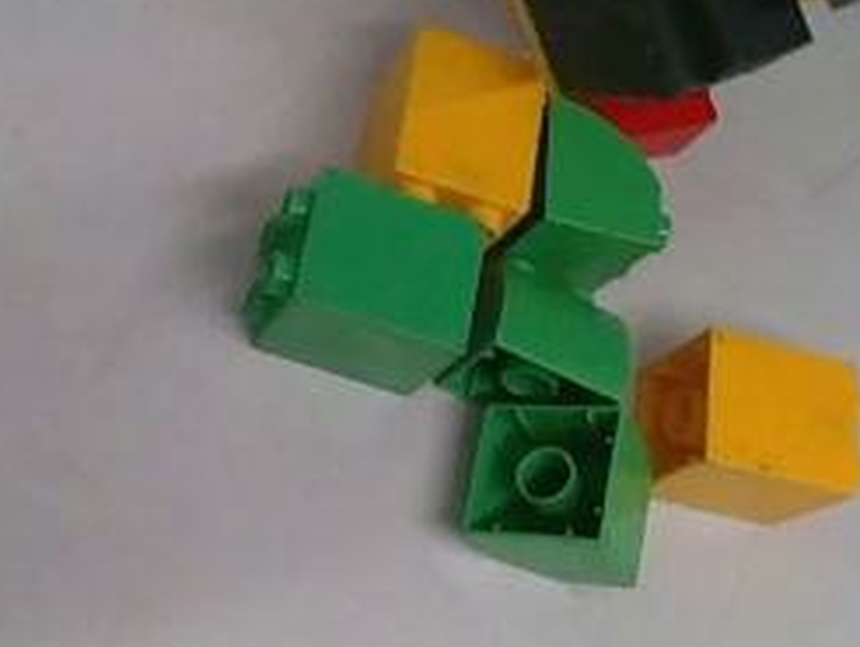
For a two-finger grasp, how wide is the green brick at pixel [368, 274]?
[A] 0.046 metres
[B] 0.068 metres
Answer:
A
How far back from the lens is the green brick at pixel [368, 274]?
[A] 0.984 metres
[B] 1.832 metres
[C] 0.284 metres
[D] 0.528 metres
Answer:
C
